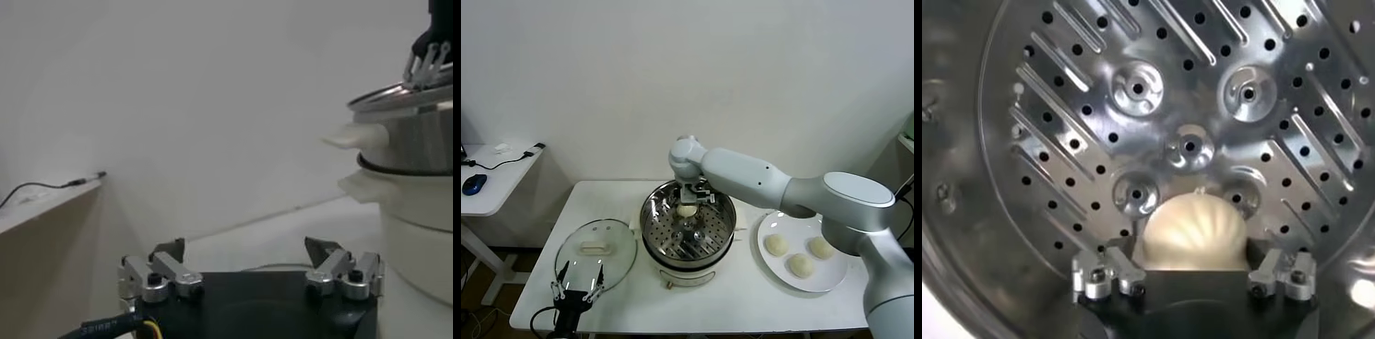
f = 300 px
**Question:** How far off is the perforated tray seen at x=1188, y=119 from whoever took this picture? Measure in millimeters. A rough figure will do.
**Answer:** 202 mm, roughly.

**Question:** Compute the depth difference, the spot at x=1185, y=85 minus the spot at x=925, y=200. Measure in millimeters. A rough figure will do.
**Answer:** It's 31 mm farther away.

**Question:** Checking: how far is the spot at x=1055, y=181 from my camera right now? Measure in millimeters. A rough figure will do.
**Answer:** 225 mm from the camera.

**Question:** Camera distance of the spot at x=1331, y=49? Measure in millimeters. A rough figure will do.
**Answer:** Estimated at 183 mm.

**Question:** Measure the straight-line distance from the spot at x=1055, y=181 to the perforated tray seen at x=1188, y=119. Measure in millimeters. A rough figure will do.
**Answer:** Approximately 106 mm.

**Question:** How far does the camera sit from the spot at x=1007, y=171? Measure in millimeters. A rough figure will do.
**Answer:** 220 mm, roughly.

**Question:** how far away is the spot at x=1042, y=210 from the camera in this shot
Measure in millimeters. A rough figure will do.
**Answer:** Maybe 230 mm.

